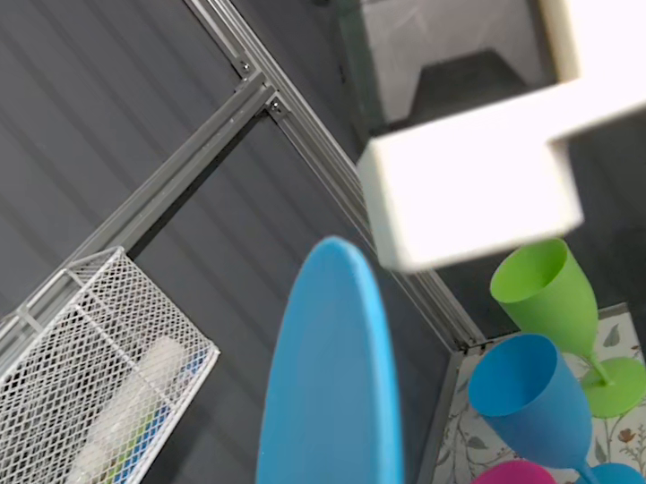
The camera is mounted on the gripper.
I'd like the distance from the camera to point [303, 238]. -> 0.76 metres
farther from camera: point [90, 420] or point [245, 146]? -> Point [245, 146]
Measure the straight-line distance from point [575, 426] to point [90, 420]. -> 0.37 metres
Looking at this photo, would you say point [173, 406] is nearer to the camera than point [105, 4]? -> Yes
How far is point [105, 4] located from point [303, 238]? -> 0.34 metres
